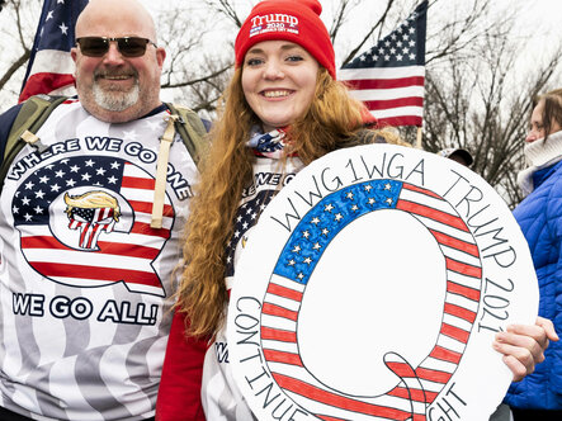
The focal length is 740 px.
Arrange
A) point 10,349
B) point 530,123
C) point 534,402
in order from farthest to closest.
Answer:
point 530,123 > point 534,402 > point 10,349

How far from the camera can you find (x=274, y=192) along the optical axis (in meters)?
2.14

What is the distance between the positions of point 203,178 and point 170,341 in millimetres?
512

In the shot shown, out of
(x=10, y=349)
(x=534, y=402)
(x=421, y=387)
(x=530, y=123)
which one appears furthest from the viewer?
(x=530, y=123)

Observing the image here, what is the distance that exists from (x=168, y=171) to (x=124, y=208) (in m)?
0.21

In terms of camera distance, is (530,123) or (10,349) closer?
(10,349)

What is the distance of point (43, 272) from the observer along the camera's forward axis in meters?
2.49

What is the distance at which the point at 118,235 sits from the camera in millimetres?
2502

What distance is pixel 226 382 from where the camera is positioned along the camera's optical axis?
6.87ft

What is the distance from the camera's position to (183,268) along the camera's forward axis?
8.06 feet

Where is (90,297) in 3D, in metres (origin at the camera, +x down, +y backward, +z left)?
(0.29, -2.45, 0.63)

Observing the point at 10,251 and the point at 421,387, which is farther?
the point at 10,251

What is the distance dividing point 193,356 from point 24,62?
11127mm

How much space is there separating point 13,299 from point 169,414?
0.77 metres

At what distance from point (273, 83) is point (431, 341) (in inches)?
33.3

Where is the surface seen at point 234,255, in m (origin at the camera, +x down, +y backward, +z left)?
(0.13, -2.15, 0.14)

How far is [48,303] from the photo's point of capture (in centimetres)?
247

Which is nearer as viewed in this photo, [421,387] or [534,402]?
[421,387]

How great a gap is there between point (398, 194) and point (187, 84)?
472 inches

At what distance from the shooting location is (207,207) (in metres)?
2.20

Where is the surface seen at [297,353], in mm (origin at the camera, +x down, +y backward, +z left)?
(359, -1875, -41)

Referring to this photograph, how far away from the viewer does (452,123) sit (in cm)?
2130

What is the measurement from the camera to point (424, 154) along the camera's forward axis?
6.36ft
